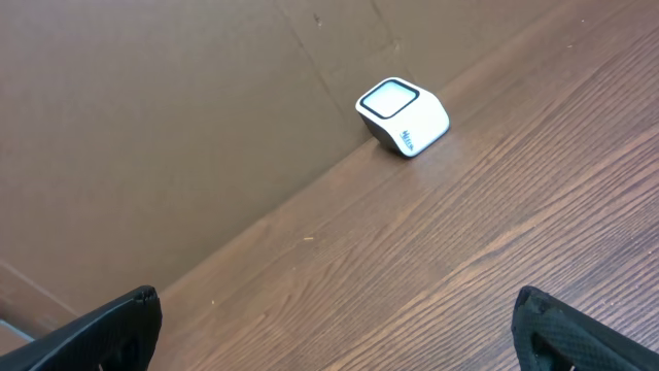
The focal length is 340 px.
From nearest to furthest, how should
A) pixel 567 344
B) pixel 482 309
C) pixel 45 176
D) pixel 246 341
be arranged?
pixel 567 344
pixel 482 309
pixel 246 341
pixel 45 176

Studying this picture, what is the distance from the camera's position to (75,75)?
1.690ft

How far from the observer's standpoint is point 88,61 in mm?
511

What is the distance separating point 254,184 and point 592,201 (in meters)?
0.517

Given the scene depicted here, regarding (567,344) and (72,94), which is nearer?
(567,344)

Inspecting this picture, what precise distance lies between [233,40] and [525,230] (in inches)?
19.64

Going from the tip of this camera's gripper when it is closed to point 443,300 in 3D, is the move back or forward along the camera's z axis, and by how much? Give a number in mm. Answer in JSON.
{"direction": "forward", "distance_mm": 189}

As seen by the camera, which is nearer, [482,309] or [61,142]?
[482,309]

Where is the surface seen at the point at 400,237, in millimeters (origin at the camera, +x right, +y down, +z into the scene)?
(78, 57, 377)

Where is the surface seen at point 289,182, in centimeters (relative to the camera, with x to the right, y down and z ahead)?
(-8.0, -0.7, 65.7)

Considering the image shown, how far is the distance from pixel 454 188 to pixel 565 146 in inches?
4.61

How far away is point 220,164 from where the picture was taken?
0.615 m

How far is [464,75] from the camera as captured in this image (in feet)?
2.053

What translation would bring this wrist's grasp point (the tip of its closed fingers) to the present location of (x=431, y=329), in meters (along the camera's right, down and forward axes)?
(0.083, 0.082, 0.174)

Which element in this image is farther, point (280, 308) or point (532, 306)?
point (280, 308)

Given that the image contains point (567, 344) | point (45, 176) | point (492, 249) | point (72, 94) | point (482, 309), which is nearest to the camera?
point (567, 344)

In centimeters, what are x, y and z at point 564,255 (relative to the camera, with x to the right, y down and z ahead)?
(18.0, 5.3, 25.5)

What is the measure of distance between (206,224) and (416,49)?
51.8 cm

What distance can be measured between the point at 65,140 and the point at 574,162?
71.1 cm

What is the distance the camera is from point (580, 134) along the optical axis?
0.343 m

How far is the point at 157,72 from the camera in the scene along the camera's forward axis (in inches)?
21.13

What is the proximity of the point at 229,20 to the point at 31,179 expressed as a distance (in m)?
0.427

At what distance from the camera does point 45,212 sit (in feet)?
1.911

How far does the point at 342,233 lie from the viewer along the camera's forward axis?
1.470ft

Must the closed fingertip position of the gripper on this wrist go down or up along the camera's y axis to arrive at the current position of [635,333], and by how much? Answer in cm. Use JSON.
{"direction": "down", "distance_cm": 5.3}

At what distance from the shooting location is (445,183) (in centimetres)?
40.6

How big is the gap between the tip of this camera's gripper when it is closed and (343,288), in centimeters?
28.2
